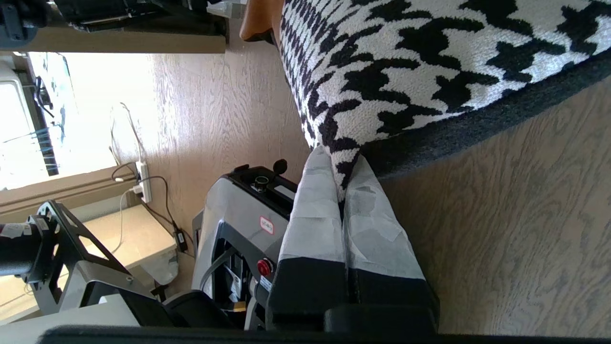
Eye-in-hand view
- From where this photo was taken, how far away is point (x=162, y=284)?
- Close to 5.1 ft.
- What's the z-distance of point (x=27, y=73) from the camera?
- Its depth is about 8.9 ft.
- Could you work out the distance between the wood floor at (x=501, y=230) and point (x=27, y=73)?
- The distance is about 12.0 ft.
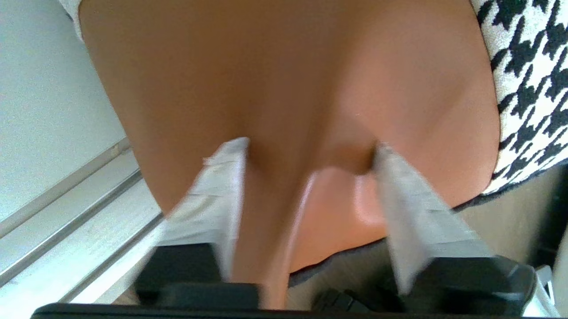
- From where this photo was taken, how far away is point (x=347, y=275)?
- Close to 1.7 ft.
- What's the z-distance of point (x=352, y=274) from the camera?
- Its depth is about 1.7 ft.
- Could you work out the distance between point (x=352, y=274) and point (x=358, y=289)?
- The distance is about 0.1 ft.
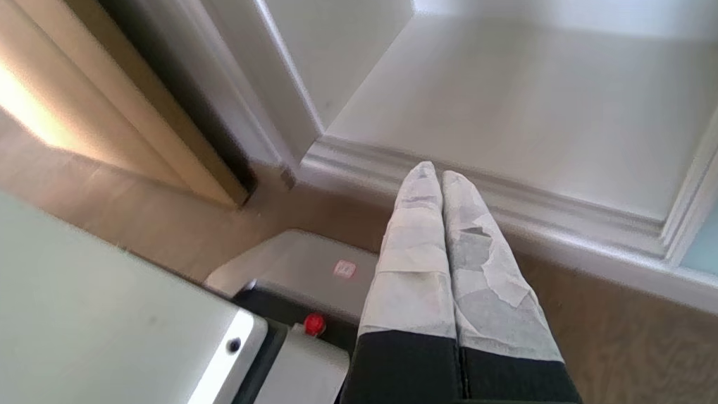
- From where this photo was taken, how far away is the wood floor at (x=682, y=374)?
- Close to 2.2 ft.
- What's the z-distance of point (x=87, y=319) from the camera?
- Its depth is about 0.9 ft.
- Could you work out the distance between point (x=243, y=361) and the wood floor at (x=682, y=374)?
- The distance is about 2.3 ft.
